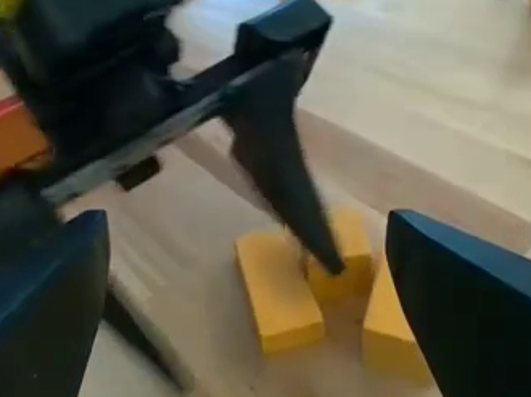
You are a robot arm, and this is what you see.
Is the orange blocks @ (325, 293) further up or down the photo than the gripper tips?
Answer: down
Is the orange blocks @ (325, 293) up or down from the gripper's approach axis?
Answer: down
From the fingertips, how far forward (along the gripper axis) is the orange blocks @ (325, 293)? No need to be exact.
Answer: 11 cm
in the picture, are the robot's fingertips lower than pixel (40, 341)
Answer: no
